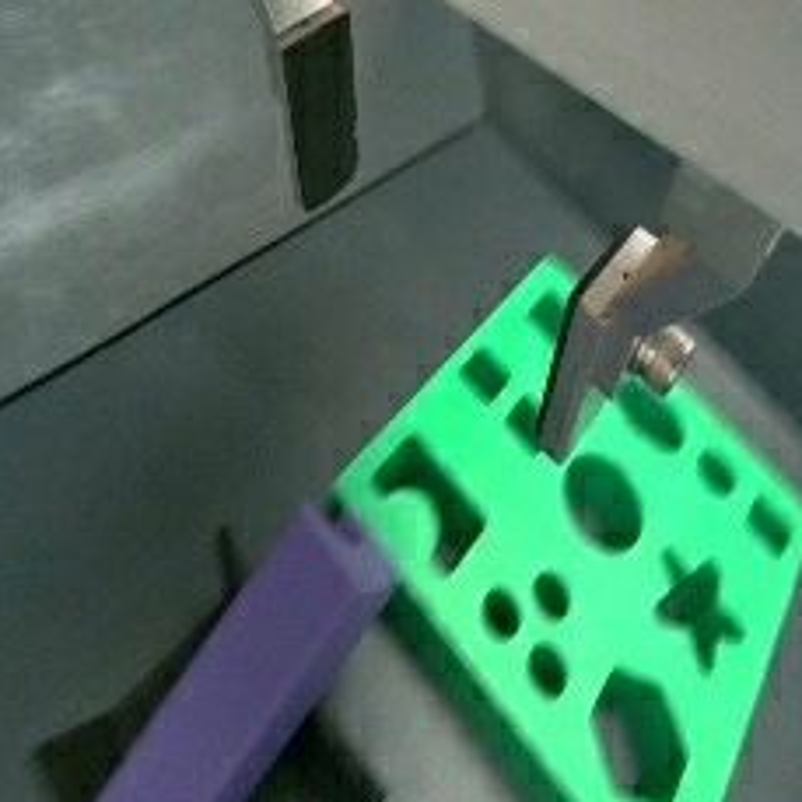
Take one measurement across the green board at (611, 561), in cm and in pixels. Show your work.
Physical size: about 23.9 cm
Endpoints: (471, 708), (735, 432)
Size in pixels = sqrt((735 - 471)^2 + (708 - 432)^2) = 382 px
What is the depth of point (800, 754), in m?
0.341
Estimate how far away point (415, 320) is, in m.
0.441
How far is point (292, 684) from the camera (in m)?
0.194
